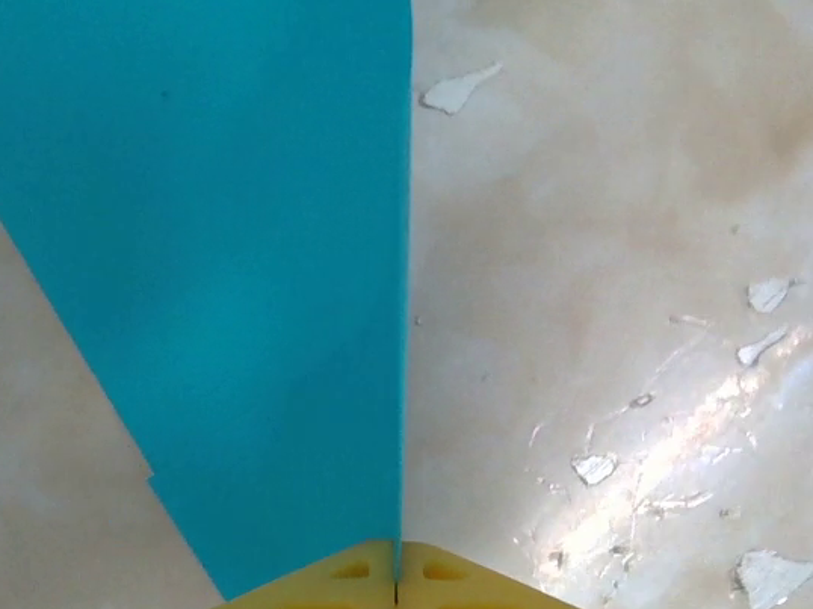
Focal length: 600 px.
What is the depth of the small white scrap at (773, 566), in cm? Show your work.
Actual span ≈ 1.0 cm
Opposite edges: (765, 550), (789, 594)
Span in the image = sqrt((789 - 765)^2 + (594 - 550)^2) = 50 px
Depth = focal length * actual span / span in the image = 600 * 1.0 / 50 = 12.0 cm
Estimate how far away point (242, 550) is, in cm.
12.0
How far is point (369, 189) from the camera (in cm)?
11.4
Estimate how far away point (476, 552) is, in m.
0.120
